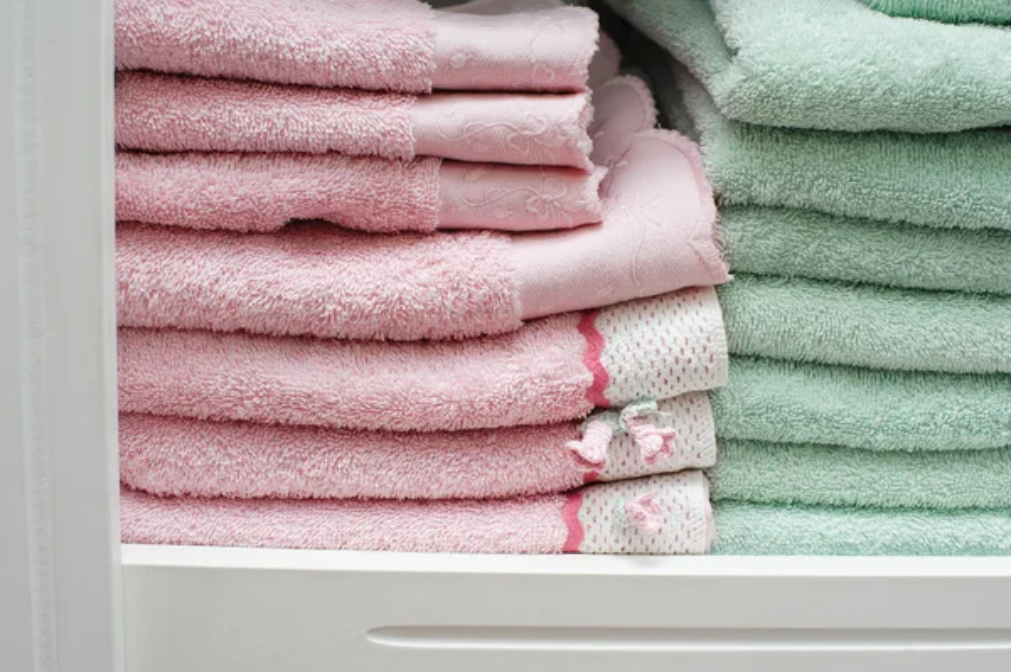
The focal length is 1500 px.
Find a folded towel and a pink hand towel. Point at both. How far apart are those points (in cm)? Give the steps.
Folded towel: at (432, 369), depth ≈ 71.5 cm
Pink hand towel: at (430, 263), depth ≈ 70.2 cm
Offset across the image ≈ 5.0 cm
Depth offset = 71.5 - 70.2 = 1.3 cm
Total distance = sqrt(offset across the image^2 + depth offset^2) = sqrt(5.0^2 + 1.3^2) = 5.2 cm
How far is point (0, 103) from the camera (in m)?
0.611
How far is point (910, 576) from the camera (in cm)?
71.0
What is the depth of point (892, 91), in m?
0.690
